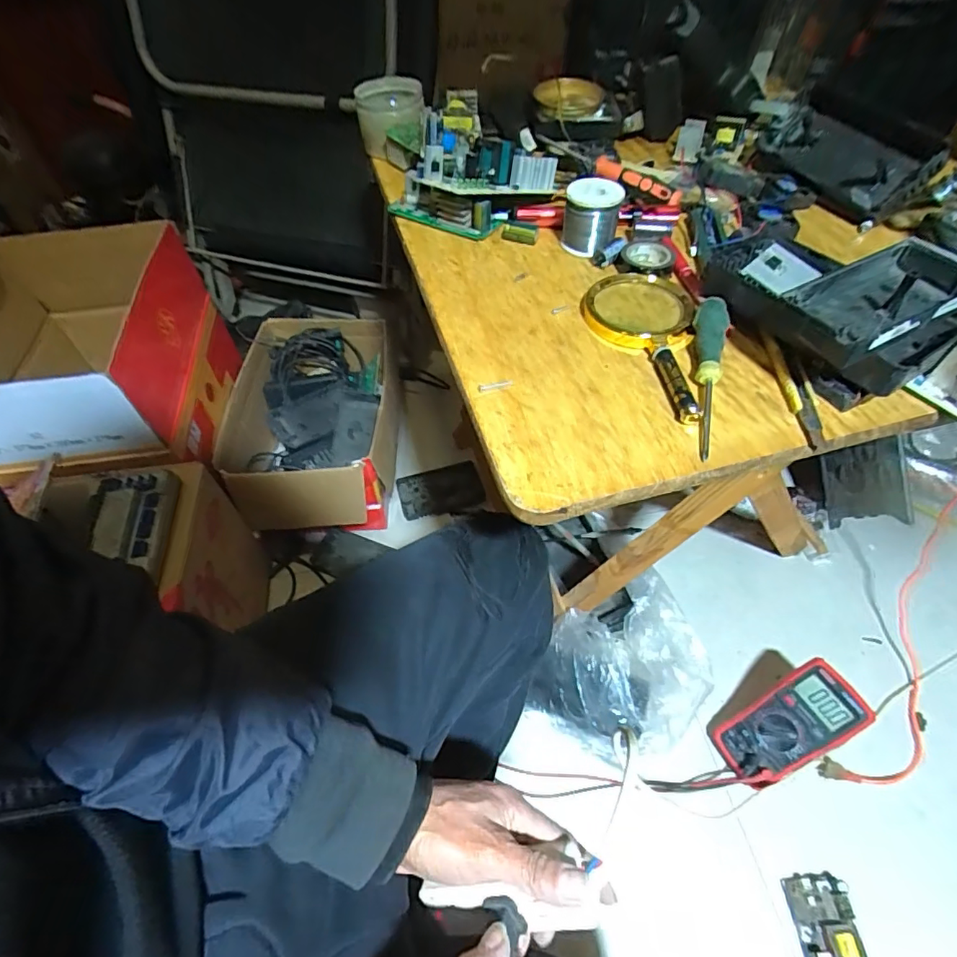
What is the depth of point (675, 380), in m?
0.384
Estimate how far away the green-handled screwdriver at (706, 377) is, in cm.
38.8
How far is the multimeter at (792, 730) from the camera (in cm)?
69.7
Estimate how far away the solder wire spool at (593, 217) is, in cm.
50.2
